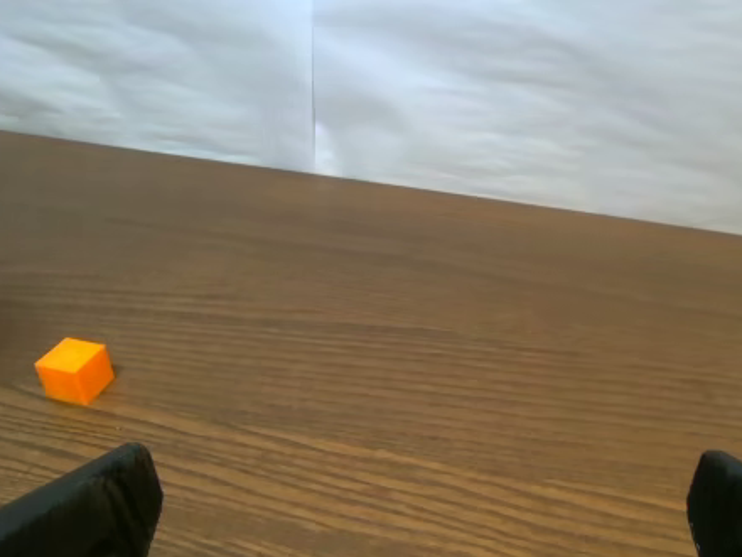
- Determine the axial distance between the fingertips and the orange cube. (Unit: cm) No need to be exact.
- The gripper's remaining advance to be level with the orange cube is 18 cm.
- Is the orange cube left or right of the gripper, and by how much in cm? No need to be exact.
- Measured sideways from the fingers, the position of the orange cube is 20 cm left.
